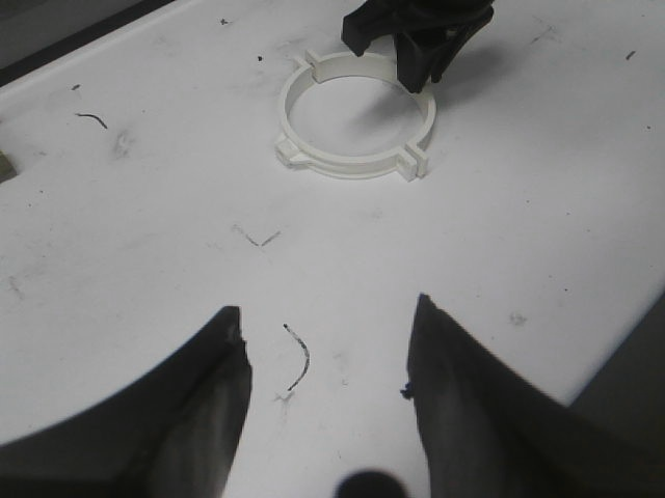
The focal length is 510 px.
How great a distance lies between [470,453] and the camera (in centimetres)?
8.3

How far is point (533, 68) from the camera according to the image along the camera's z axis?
45.2 centimetres

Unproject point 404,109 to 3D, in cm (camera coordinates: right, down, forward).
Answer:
(6.0, -9.8, 42.7)

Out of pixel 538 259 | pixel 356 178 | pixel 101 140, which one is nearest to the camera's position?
pixel 538 259

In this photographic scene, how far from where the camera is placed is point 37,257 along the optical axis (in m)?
0.357

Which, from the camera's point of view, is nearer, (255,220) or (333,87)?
(255,220)

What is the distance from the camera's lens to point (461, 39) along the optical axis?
0.375 m

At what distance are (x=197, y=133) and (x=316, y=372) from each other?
219 mm

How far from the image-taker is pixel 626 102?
1.408ft

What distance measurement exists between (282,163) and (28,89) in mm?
237

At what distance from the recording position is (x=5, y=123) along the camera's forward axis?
423 millimetres

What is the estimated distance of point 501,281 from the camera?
0.342 metres

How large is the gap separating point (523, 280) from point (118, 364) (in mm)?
265

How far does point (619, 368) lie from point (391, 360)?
13.8 centimetres

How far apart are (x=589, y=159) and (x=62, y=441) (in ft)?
1.355

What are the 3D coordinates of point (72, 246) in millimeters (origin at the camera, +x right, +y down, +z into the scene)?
(-184, 14, 361)

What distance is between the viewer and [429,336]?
0.106m

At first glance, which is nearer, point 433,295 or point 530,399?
point 530,399

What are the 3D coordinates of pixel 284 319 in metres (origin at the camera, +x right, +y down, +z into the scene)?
(-0.032, 0.060, 0.330)

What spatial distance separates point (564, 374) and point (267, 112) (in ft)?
0.960

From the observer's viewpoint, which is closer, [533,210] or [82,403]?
[82,403]

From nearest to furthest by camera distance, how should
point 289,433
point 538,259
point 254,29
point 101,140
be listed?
1. point 289,433
2. point 538,259
3. point 101,140
4. point 254,29

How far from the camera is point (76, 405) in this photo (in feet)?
0.995
